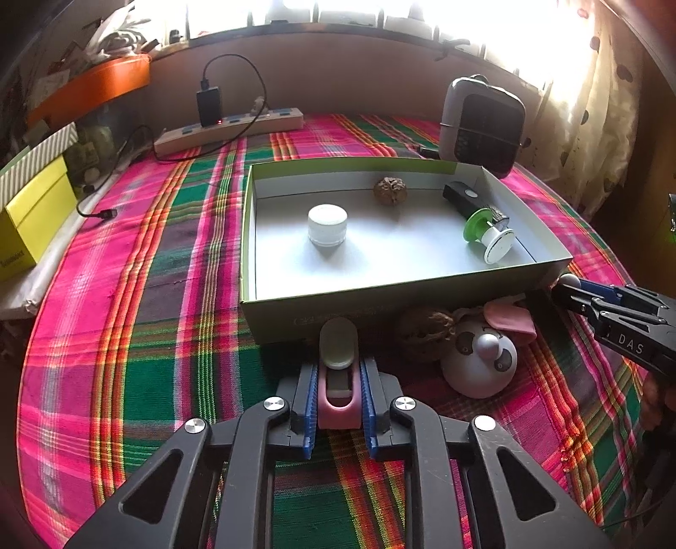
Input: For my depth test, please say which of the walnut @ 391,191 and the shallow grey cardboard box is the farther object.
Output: My answer is the walnut.
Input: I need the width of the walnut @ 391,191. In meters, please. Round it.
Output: 0.03 m
